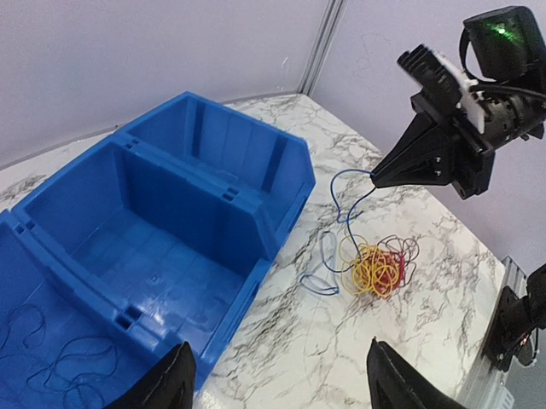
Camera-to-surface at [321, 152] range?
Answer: 0.582 m
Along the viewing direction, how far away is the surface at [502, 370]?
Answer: 0.326 m
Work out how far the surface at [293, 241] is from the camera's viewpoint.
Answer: 0.408 m
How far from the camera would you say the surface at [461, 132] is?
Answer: 0.204 m
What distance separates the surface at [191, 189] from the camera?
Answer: 0.285 m
